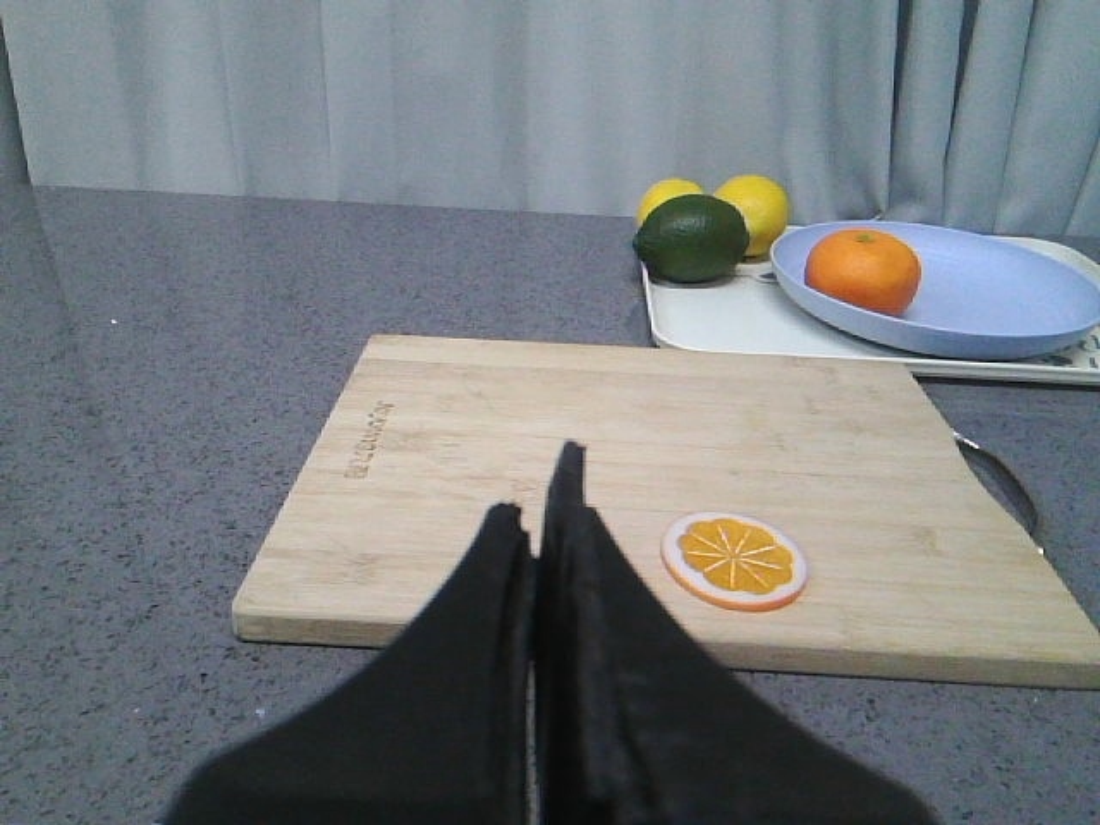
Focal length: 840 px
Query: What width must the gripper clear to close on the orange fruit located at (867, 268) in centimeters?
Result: roughly 7.4 cm
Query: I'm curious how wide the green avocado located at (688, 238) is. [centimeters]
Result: 8.7 cm, roughly.
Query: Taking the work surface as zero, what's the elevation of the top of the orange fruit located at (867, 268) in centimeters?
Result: It reaches 6.4 cm.
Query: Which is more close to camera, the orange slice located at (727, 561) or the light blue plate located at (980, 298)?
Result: Looks like the orange slice.
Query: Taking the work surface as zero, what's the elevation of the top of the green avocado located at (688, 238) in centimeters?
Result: It reaches 6.4 cm.
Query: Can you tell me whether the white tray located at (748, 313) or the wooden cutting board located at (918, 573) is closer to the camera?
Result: The wooden cutting board is closer.
